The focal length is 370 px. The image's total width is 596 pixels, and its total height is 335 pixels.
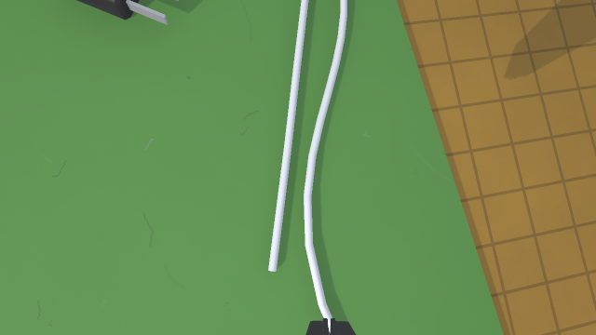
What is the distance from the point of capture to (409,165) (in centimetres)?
18.4

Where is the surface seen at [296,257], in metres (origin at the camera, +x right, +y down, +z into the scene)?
(-0.001, 0.042, 0.170)

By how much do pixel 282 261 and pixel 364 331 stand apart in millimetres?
50

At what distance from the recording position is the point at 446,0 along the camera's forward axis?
0.662ft

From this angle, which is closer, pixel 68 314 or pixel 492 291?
pixel 68 314

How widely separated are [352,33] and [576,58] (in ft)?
0.433

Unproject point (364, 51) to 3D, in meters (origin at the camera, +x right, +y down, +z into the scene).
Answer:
(0.034, -0.060, 0.188)

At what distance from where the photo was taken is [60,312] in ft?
0.505

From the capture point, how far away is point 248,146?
17.4 centimetres

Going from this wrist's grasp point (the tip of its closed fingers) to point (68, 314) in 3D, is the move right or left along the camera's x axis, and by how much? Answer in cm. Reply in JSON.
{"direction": "left", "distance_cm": 10.5}

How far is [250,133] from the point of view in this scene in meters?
0.175

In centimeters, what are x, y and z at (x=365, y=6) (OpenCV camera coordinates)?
(3.5, -8.4, 19.2)

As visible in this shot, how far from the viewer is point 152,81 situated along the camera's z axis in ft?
0.563

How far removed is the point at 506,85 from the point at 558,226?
0.080 m

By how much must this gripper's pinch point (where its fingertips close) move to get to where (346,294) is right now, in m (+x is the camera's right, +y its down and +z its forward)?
(0.014, 0.013, 0.070)

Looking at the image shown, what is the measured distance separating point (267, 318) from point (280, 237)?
0.119 feet

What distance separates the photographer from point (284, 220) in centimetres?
17.2

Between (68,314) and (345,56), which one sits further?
(345,56)

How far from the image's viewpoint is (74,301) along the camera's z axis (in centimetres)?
15.5

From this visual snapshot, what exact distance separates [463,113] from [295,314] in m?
0.133

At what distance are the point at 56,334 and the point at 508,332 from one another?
0.207 metres

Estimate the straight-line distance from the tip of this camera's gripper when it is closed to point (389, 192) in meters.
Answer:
0.093

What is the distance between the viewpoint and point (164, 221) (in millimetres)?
164
